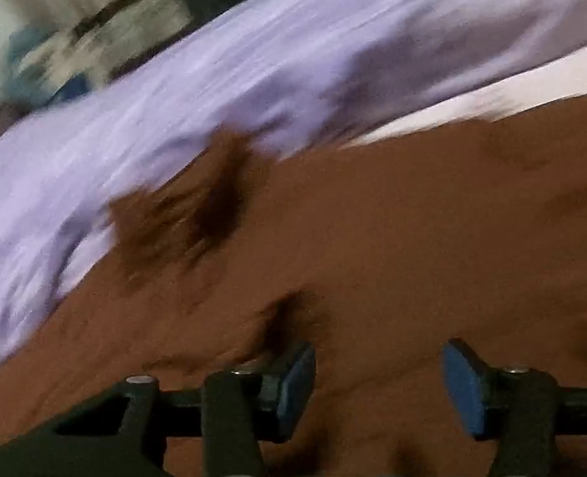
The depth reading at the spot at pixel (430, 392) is 17 centimetres.
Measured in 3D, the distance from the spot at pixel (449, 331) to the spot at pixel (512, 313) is 3 centimetres.
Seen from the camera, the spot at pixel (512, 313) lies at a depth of 17 centimetres.
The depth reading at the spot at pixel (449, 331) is 18 centimetres.
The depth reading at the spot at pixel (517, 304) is 17 centimetres.
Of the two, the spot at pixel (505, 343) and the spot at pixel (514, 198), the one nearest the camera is the spot at pixel (505, 343).
